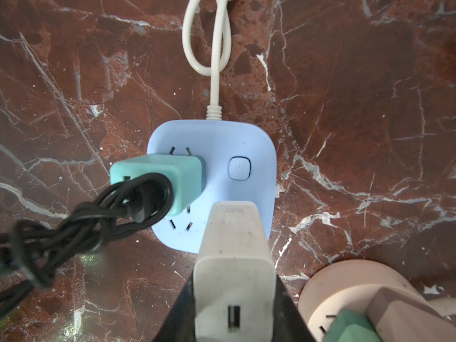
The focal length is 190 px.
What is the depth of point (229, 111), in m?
0.16
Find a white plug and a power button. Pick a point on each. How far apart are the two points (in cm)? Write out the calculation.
White plug: pixel (233, 271), depth ≈ 7.2 cm
Power button: pixel (239, 164), depth ≈ 13.4 cm
Offset in the image plane ≈ 4.0 cm
Depth offset = 13.4 − 7.2 = 6.2 cm
Straight-line distance = √(offset in the image plane² + depth offset²) = √(4.0² + 6.2²) = 7.4 cm
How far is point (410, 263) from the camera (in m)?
0.16
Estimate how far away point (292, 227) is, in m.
0.17
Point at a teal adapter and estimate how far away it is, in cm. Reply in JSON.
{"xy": [182, 169], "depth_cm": 10.4}
